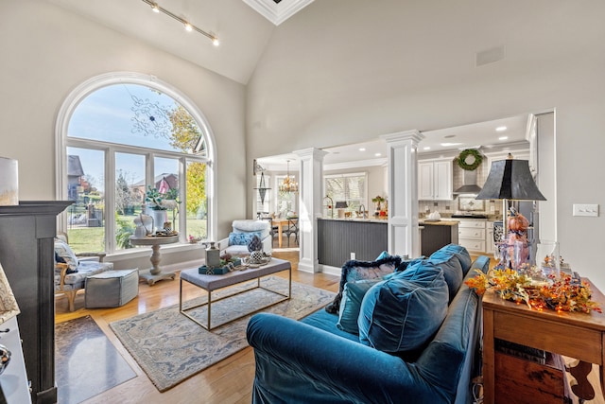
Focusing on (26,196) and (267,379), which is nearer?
(267,379)

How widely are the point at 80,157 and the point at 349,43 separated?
4490 millimetres

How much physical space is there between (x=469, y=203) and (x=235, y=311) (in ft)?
20.0

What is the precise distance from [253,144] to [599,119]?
5163mm

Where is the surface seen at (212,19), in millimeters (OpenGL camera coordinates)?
(-1545, 3122, -4586)

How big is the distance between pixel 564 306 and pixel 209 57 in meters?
5.89

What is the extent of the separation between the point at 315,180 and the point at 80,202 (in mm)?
3649

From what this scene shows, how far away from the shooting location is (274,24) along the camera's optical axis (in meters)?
5.10

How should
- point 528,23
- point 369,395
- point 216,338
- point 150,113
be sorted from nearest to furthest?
point 369,395 → point 216,338 → point 528,23 → point 150,113

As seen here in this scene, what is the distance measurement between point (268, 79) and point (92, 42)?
2889 mm

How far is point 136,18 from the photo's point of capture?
4133 millimetres

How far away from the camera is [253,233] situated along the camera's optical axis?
211 inches

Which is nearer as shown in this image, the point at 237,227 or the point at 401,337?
the point at 401,337

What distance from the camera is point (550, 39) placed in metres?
2.89

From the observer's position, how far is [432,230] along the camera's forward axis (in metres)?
5.19

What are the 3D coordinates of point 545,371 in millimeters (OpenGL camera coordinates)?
(1195, -831, -1315)

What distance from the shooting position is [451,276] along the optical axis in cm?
160

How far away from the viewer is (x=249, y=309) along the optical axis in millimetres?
3117

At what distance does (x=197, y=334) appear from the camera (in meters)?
2.58

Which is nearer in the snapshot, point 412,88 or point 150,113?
point 412,88

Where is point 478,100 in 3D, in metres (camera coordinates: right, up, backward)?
(2.18, 1.25, -3.32)

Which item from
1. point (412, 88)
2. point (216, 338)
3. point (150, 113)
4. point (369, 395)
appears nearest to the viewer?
point (369, 395)

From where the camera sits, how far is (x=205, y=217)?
5.46m
